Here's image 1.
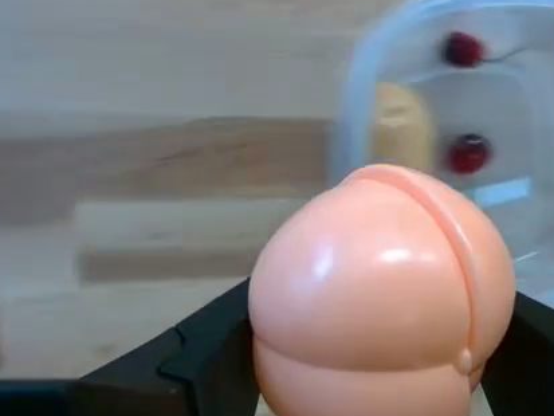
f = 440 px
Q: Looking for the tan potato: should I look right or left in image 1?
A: right
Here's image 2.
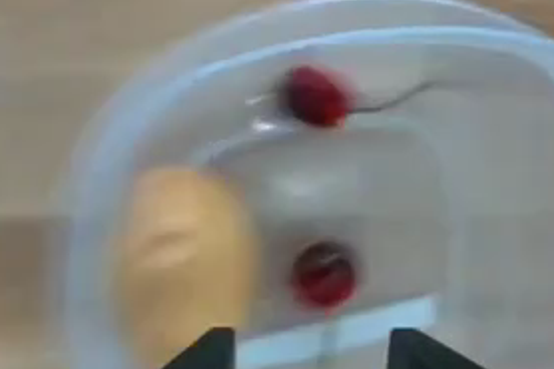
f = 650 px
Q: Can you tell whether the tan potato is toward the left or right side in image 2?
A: left
